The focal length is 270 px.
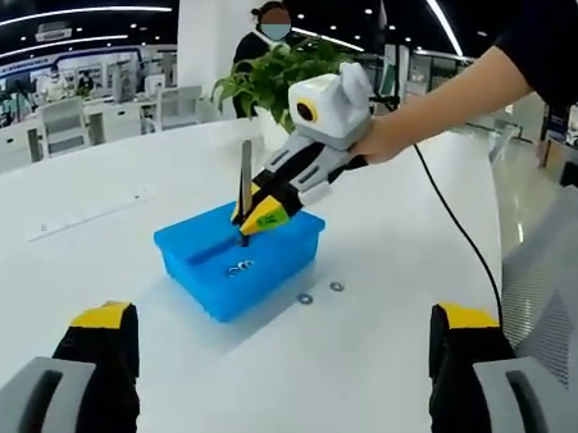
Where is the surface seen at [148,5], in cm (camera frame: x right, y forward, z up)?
(-259.5, 330.8, 376.9)

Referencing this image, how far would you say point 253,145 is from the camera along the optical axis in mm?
821

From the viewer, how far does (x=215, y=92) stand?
68.4 centimetres

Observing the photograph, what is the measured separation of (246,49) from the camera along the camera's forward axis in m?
1.32

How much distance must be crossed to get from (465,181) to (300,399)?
2.273 feet

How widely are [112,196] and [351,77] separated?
478 mm

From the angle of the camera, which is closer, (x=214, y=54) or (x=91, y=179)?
(x=91, y=179)

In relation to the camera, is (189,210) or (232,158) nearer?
(189,210)

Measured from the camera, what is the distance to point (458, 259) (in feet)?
1.09

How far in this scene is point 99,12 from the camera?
2.97 metres

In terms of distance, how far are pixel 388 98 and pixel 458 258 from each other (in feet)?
5.93

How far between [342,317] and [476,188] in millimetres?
562

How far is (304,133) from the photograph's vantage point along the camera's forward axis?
29.2 centimetres

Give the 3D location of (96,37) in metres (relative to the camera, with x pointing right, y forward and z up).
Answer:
(-4.089, 3.673, 3.636)

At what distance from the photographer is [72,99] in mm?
1625

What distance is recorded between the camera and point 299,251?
0.986 feet

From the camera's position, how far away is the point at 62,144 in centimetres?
168.1

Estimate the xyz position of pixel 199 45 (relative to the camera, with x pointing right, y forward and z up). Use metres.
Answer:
(-1.167, 2.857, 2.189)

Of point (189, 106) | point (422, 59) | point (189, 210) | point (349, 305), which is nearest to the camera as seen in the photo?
point (349, 305)

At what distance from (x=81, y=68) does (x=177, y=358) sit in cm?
630.0

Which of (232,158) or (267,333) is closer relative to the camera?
(267,333)

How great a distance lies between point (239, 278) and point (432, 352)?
0.579 feet

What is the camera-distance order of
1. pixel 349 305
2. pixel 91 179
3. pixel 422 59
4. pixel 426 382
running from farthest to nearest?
pixel 422 59, pixel 91 179, pixel 349 305, pixel 426 382
